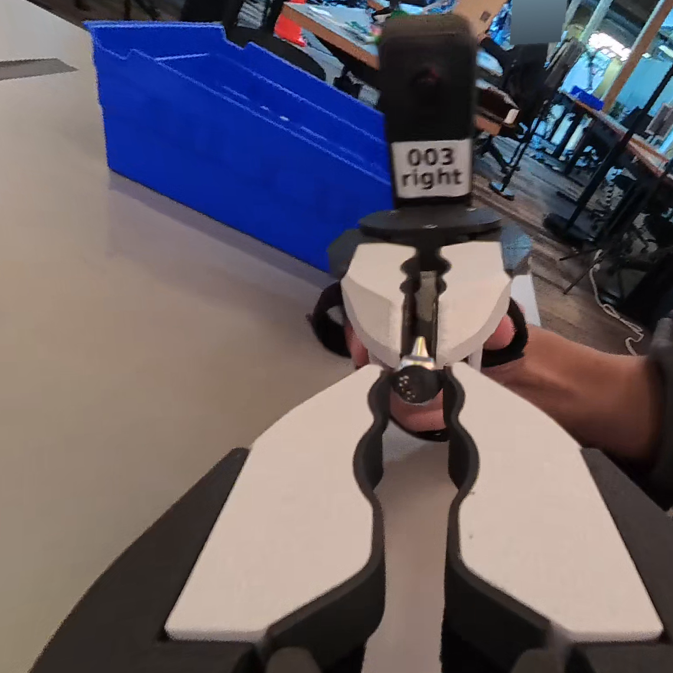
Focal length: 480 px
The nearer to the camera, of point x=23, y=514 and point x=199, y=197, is point x=23, y=514.
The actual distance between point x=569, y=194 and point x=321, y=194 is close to 5.26 m.
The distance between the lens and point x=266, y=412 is 0.30 m.
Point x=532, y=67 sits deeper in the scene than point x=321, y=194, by 2.98 m.
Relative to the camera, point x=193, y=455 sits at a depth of 0.26 m.
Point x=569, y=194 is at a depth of 4.87 m.
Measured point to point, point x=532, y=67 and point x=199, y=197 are 3.72 m apart.
